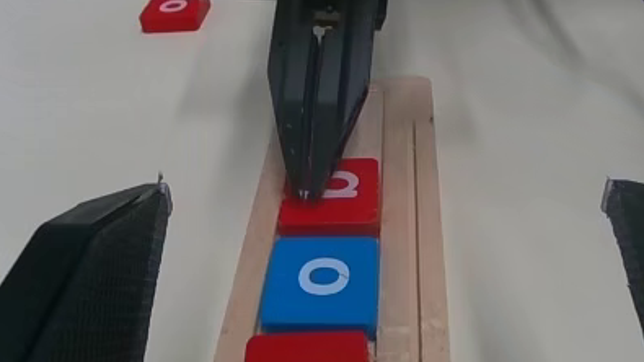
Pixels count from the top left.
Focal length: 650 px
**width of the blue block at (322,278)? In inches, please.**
1

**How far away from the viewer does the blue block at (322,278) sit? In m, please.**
0.17

